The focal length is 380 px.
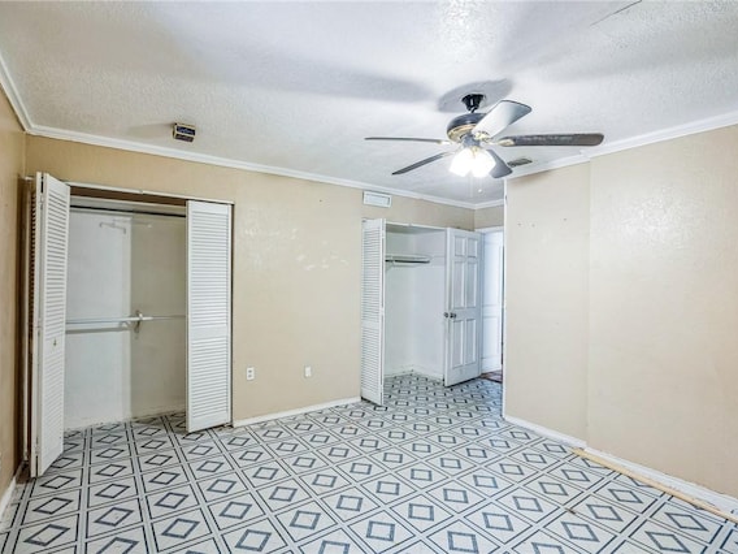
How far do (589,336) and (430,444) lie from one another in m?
1.64

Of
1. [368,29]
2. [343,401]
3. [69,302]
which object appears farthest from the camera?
[343,401]

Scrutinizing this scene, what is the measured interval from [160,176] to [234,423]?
2361 millimetres

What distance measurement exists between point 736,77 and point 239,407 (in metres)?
4.23

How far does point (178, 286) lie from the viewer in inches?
158

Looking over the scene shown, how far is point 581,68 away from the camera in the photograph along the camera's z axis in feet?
6.64

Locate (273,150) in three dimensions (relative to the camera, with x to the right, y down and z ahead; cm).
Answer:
(-83, -110, 327)

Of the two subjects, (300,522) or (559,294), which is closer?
(300,522)

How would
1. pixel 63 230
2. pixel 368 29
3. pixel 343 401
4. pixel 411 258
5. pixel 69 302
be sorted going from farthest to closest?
pixel 411 258
pixel 343 401
pixel 69 302
pixel 63 230
pixel 368 29

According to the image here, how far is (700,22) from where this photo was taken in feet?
5.52

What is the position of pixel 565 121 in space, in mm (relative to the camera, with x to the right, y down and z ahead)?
(1345, -1065, 2689)

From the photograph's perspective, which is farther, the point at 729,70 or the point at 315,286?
the point at 315,286

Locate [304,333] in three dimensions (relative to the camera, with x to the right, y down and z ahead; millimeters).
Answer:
(-694, 605, 4049)

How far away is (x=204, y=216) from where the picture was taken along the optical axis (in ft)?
11.2

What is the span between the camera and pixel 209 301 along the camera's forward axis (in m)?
3.48

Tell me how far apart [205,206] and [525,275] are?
314 centimetres

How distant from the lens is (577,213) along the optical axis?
3488 millimetres

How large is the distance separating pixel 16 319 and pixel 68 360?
46.3 inches

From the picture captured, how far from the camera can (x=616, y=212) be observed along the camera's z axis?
10.3ft

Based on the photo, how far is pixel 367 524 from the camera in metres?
2.25

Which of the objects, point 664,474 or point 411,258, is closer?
point 664,474

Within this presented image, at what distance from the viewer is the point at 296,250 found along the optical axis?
13.1ft

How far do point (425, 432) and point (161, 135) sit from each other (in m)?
3.42
